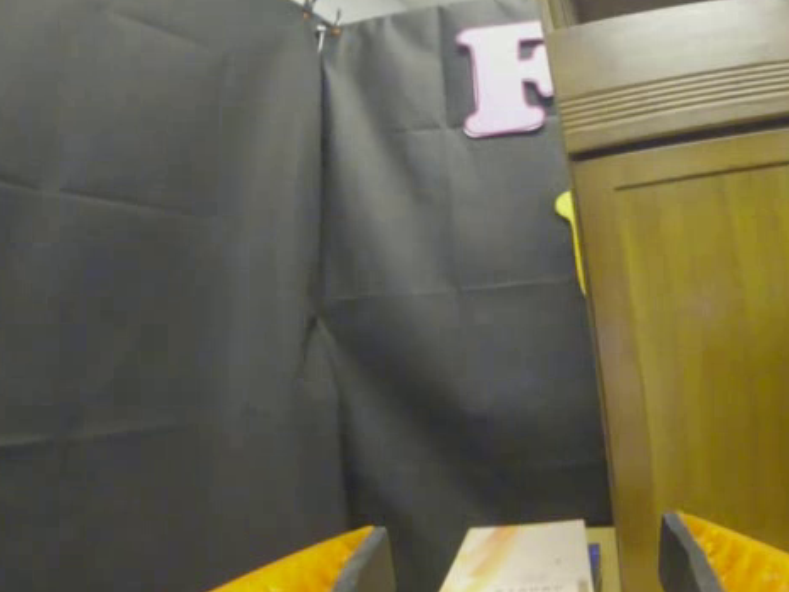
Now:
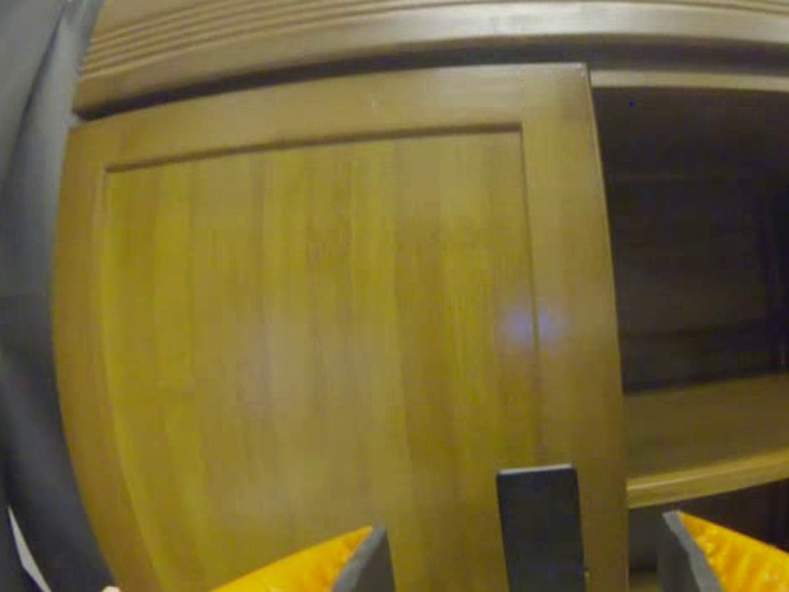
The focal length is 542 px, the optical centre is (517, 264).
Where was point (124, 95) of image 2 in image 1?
[610, 144]
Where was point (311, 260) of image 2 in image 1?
[760, 232]
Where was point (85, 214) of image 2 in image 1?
[604, 216]
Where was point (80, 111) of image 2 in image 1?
[573, 153]
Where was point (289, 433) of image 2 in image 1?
[755, 325]
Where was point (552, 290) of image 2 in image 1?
out of view
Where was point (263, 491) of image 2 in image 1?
[738, 362]
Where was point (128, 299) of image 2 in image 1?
[648, 263]
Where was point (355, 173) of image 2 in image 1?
[774, 186]
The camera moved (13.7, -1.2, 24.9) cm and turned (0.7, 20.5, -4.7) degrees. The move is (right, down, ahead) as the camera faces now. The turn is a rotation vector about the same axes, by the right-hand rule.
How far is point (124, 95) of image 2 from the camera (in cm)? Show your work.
Match in image 1: (610, 144)
Lens distortion: too large to triangulate
Estimated depth ≈ 22.6 cm
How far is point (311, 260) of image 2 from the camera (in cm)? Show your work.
Match in image 1: (760, 232)
Lens distortion: too large to triangulate
Estimated depth ≈ 22.8 cm
